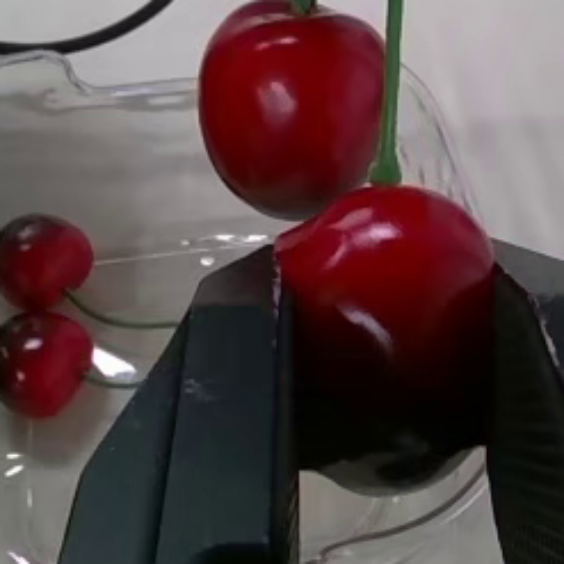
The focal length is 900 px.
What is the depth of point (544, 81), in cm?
35.2
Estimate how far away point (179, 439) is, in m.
0.065
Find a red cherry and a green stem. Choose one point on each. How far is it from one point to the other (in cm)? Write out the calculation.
Red cherry: at (291, 83), depth ≈ 11.2 cm
Green stem: at (387, 160), depth ≈ 11.4 cm
Difference in the image plane ≈ 1.6 cm
Depth difference = 11.4 - 11.2 = 0.2 cm
Straight-line distance = √(difference in the image plane² + depth difference²) = √(1.6² + 0.2²) = 1.6 cm
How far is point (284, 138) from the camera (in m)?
0.113
